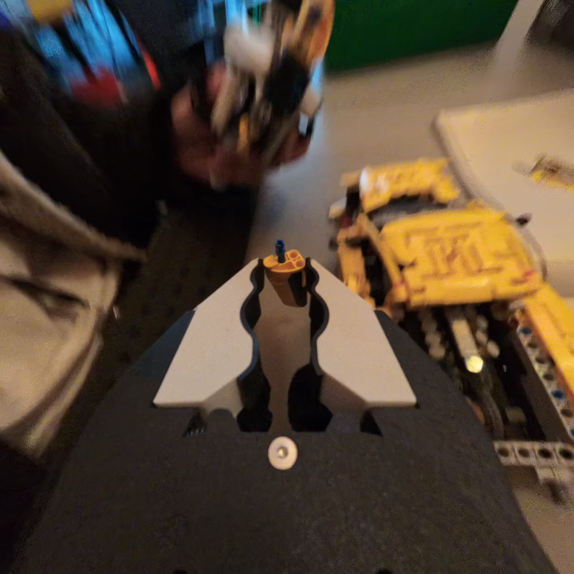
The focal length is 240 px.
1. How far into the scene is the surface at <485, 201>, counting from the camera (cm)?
It's about 22.1 centimetres away.
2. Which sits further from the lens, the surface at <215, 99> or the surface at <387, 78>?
The surface at <387, 78> is farther.
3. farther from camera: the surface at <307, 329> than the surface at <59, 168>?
nope
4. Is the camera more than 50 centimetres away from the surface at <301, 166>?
nope
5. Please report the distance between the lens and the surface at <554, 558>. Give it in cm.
It's 12.0 centimetres away.
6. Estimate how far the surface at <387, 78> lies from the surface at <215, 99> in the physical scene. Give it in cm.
It comes to 36.3 centimetres.
